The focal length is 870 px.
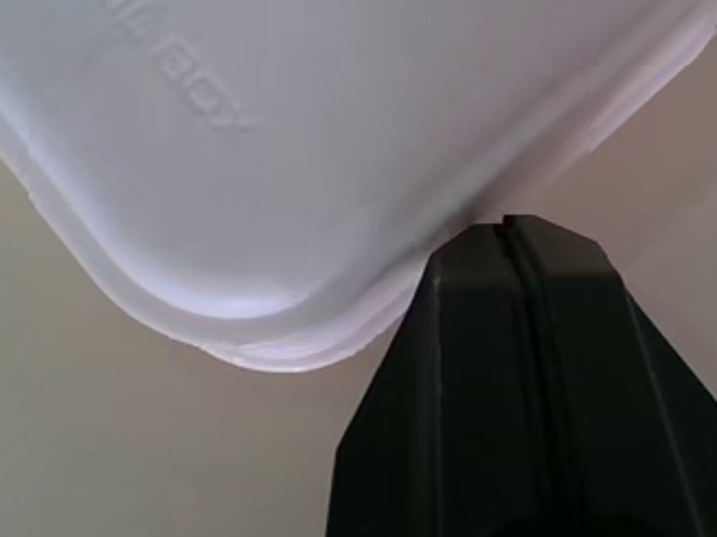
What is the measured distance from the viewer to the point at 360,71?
0.299 feet

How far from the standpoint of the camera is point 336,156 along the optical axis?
8.9 cm

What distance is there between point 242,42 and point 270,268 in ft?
0.085

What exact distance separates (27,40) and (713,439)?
0.261 ft

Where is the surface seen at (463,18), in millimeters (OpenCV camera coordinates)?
(11, -27, 91)

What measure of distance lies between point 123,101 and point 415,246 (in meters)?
0.035

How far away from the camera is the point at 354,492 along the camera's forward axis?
0.062 metres

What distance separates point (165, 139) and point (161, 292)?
0.016m

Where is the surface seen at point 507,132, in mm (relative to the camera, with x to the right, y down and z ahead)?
(15, -14, 88)

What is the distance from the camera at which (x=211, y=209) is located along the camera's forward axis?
0.290 feet

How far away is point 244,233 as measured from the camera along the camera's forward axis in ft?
0.287

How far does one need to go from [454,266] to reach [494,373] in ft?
0.041

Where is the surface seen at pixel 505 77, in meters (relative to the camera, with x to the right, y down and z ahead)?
(0.015, -0.020, 0.089)

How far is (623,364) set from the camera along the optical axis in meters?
0.065

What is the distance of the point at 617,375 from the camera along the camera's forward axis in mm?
64

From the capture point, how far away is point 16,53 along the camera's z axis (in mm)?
95

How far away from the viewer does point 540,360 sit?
2.64 inches
